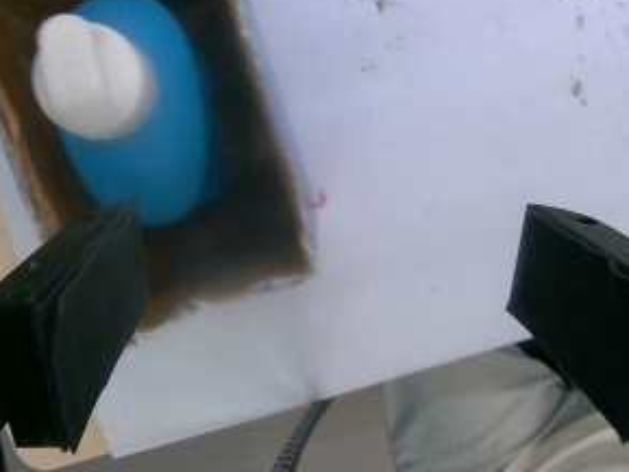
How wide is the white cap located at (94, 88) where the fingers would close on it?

3.3 cm

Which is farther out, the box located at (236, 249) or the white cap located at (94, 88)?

the box

